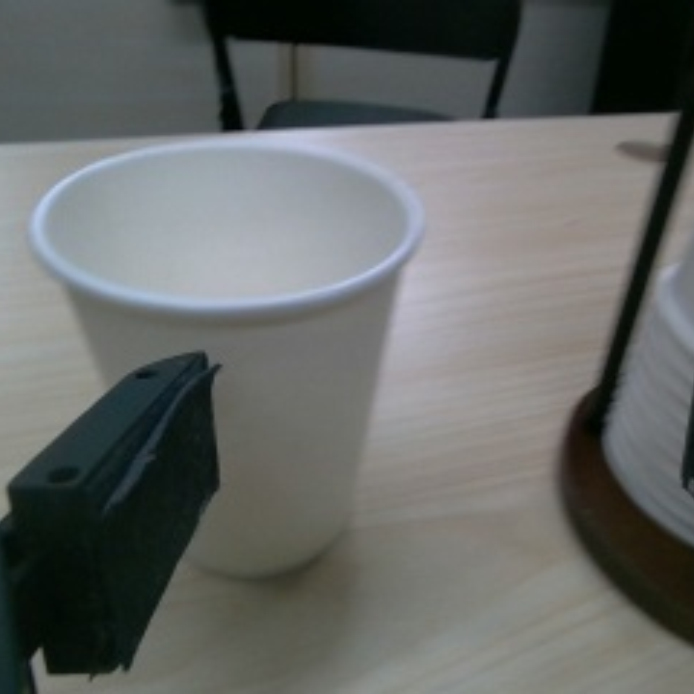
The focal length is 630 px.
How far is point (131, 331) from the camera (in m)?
0.106
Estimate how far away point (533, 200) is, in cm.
36.7
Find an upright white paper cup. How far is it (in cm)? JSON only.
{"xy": [232, 333], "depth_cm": 10.3}
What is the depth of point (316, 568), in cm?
16.4
